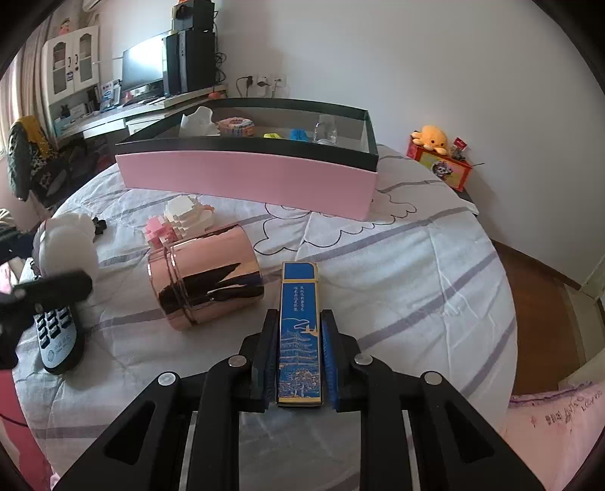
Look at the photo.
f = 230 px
what's the gap in depth from point (x=131, y=397) to point (x=300, y=161)
Round it. Don't use digits. eight centimetres
what's the gap in depth from point (x=150, y=402) to point (x=430, y=146)
Round it. Don't use digits. eighty-one centimetres
what's the gap in depth from point (x=298, y=267) to point (x=256, y=198)
Round it. Don't use digits. six centimetres
Report the depth value at point (x=480, y=365). Round it. Don't use digits. ten centimetres
how far point (x=480, y=365) from point (x=256, y=198)
Round it. Don't use digits. twenty-one centimetres
